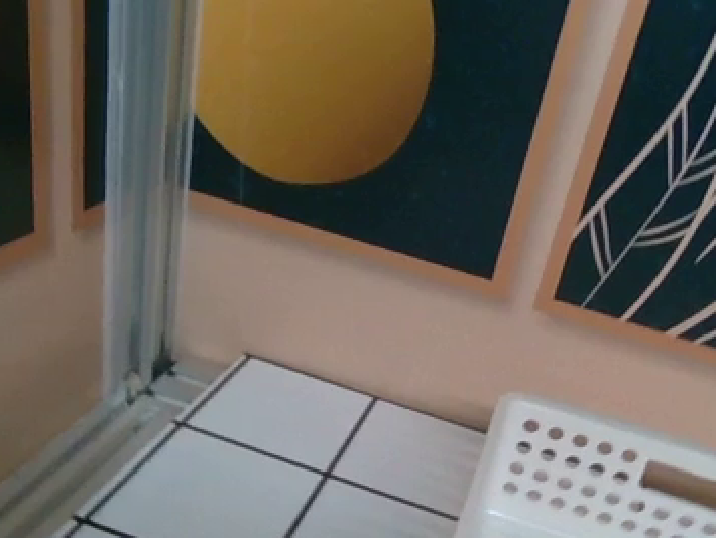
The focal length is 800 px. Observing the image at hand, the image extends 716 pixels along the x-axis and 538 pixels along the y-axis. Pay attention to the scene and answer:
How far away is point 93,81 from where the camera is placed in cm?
50.0

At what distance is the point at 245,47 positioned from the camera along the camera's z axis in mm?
520

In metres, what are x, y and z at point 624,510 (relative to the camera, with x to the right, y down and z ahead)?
(0.157, 0.142, 0.446)

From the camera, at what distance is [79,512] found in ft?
1.408

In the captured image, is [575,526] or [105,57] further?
[105,57]

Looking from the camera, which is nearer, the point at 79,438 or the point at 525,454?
the point at 525,454

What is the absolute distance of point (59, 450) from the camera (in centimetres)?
50.3

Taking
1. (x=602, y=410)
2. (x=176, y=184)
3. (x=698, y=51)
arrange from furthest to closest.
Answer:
(x=176, y=184)
(x=602, y=410)
(x=698, y=51)

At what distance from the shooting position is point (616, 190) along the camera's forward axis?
475mm

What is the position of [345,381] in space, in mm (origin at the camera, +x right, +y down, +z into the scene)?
(-8, 83, 581)

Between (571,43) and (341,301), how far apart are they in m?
0.225

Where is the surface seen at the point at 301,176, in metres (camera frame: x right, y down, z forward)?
(-0.036, -0.059, 0.538)

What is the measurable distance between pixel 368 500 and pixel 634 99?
28.2 centimetres

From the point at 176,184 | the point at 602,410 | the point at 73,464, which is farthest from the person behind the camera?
the point at 176,184

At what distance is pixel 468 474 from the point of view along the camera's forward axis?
1.671ft

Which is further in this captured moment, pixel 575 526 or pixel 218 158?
pixel 218 158

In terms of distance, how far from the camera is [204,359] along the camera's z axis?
1.998 feet

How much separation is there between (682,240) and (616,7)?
141 millimetres

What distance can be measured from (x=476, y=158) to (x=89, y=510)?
0.300 m

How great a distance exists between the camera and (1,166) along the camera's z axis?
0.443 m

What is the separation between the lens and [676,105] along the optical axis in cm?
44.8

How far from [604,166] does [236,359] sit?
0.298 m

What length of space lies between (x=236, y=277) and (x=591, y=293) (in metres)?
0.247
